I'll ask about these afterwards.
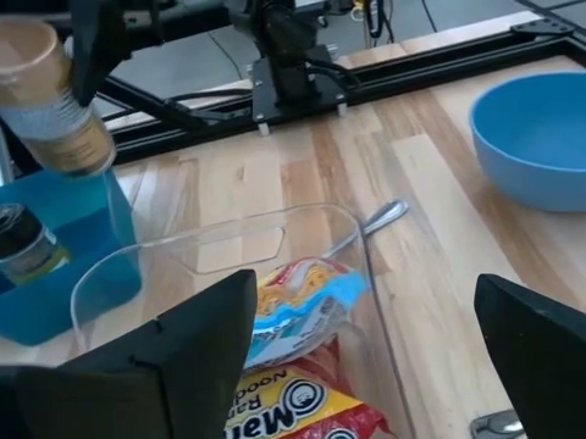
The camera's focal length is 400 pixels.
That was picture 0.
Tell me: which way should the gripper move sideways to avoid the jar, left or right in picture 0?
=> right
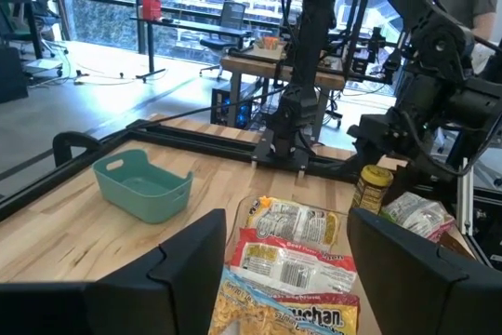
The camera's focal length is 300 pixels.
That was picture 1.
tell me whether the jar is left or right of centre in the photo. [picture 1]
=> right
